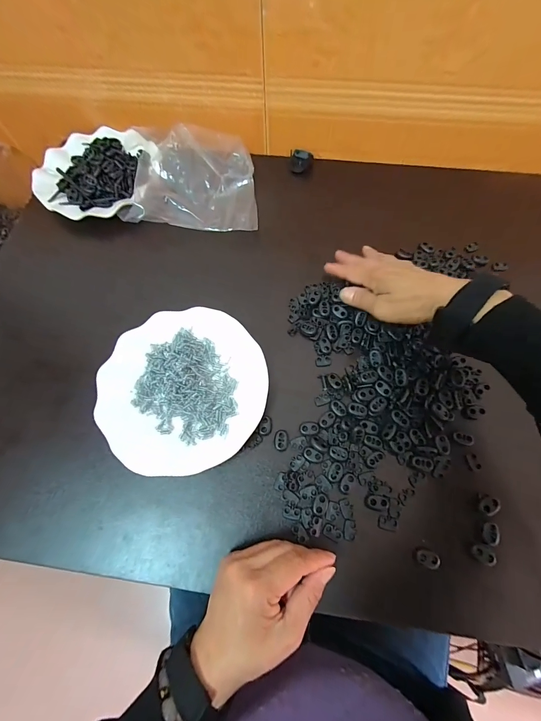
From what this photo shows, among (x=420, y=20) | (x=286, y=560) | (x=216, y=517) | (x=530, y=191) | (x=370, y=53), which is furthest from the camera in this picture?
(x=530, y=191)

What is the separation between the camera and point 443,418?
1.049ft

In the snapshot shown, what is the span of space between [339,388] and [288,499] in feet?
0.436

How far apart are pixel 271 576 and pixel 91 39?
0.650m

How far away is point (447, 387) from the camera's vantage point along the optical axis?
0.333 m

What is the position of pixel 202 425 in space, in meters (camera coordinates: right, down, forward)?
(-0.074, 0.071, 0.327)

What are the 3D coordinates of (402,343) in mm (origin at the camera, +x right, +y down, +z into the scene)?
(156, -20, 352)

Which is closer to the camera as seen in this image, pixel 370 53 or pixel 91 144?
pixel 370 53

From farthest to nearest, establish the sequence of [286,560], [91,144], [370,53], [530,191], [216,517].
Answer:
[530,191] → [91,144] → [370,53] → [216,517] → [286,560]

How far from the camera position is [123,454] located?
0.306 meters

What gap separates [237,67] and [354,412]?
0.470 metres

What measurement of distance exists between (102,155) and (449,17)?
47.8 cm

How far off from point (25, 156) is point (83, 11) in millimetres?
315

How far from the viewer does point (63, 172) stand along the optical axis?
447mm

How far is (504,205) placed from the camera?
56.5 centimetres

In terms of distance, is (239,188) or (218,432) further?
(239,188)

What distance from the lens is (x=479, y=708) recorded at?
562 mm

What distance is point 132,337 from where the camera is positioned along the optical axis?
1.150ft

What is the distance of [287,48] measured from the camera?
1.223 feet

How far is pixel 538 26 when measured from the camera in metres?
0.330

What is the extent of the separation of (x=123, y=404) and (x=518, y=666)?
0.789 meters

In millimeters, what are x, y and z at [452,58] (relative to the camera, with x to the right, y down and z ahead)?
(219, -363, 359)

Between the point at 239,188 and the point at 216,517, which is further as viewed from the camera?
the point at 239,188
